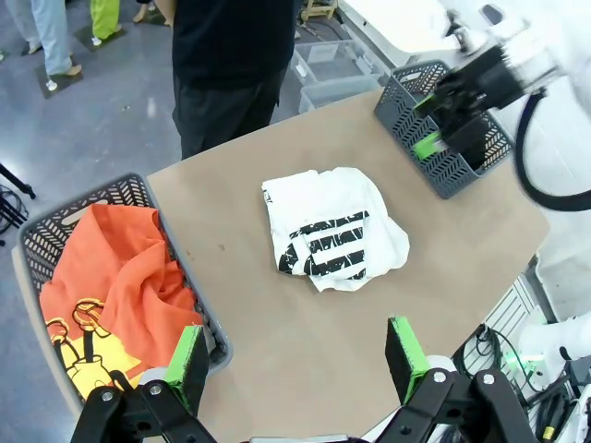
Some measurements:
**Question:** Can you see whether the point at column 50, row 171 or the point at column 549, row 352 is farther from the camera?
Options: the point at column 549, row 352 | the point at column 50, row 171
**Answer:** the point at column 50, row 171

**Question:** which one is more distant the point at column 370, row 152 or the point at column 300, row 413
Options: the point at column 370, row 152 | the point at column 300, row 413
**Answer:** the point at column 370, row 152

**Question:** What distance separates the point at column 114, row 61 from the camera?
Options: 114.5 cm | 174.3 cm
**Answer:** 174.3 cm

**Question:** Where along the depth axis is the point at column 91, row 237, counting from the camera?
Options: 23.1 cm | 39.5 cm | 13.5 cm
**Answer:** 39.5 cm

